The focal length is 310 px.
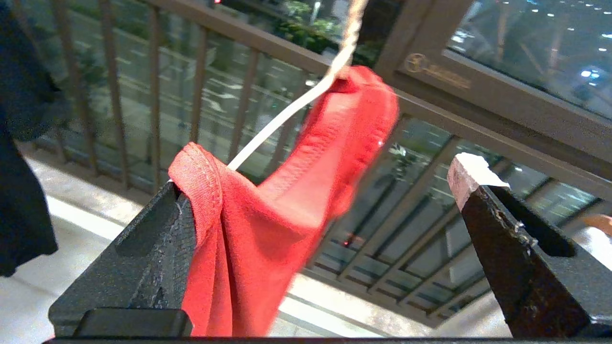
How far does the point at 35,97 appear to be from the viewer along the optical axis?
53.6 cm

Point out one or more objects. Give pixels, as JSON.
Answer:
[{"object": "hanger wire", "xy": [277, 122]}]

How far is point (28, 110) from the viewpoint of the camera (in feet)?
1.745

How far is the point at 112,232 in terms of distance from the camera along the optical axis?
3.882 ft

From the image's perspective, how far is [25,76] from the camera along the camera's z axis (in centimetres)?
51.4
